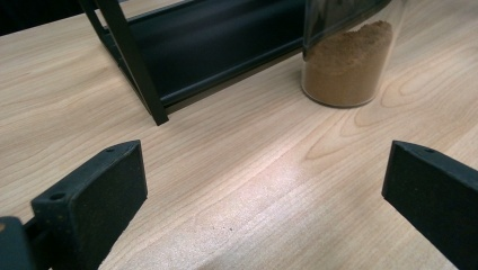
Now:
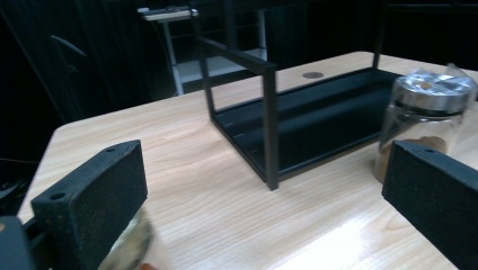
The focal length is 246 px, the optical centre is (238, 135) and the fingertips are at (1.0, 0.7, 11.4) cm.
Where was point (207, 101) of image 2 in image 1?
[90, 18]
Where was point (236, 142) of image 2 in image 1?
[123, 67]
